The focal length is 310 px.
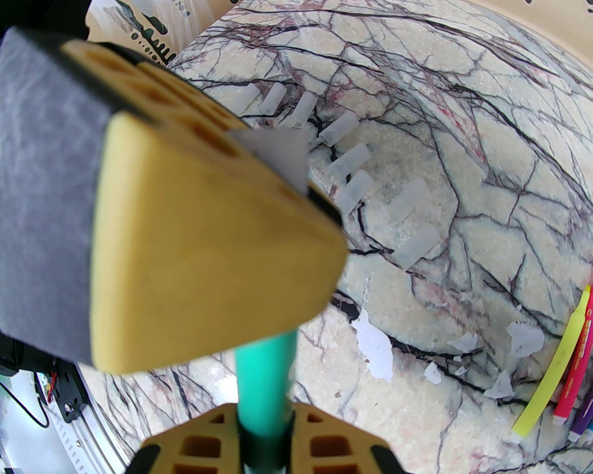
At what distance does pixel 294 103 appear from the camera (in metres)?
0.293

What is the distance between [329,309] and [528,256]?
0.158m

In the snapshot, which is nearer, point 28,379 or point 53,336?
point 53,336

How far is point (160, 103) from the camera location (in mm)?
38

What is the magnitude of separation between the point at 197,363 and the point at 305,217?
0.771 feet

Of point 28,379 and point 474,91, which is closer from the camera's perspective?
point 474,91

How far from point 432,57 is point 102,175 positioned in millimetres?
342

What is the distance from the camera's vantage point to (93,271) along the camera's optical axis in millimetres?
31

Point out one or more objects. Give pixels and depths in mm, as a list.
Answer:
- green barrel (265, 366): 60 mm

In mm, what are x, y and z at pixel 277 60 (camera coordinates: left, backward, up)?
(-13, -330, 216)

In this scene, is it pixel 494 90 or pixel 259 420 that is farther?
pixel 494 90

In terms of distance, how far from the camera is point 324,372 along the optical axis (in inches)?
7.82

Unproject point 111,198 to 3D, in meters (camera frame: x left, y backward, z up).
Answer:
(0.016, -0.028, 0.004)

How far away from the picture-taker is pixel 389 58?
0.265 m

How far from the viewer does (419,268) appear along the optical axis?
19.5 cm

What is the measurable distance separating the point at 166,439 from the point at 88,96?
77 mm

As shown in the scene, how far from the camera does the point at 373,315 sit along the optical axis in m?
0.199

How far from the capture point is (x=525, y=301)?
0.497 ft
